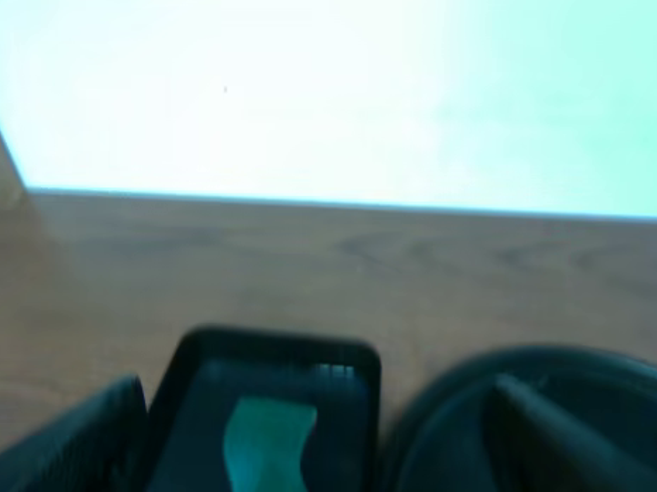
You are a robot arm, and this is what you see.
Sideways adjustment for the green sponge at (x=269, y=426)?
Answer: Best guess: 0.035 metres to the left.
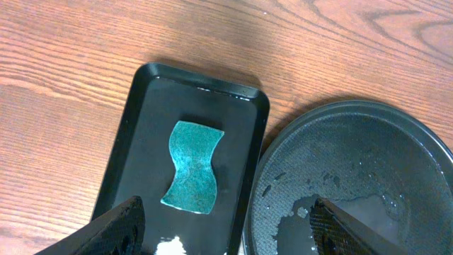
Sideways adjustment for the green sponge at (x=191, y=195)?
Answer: Best guess: 0.047 metres to the left.
